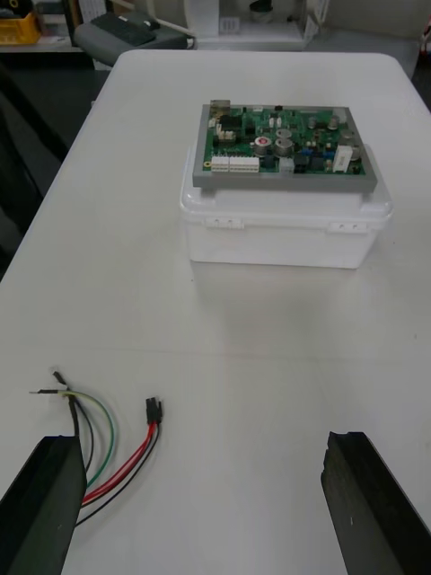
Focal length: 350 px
- From the camera, how far is the spot at pixel 171,326 (inches)?
= 16.8
- Estimate the real-world distance between the spot at pixel 171,326 and the spot at pixel 308,165. Give it in inches.
= 9.4
- Depth order question: does the spot at pixel 391,301 come after the spot at pixel 308,165 going away from the camera? (Y/N)
= Y
- Camera-to-spot at pixel 321,63 range (inches)?
= 35.3
- How far is it from the spot at pixel 158,487 over to the spot at pixel 372,32 (inches)?
= 81.5
- So how far away from us is the spot at pixel 395,552 in this picture (inches)?
= 2.8
- How do the spot at pixel 158,487 and the spot at pixel 372,32 compare, which is closer to the camera?
= spot at pixel 158,487
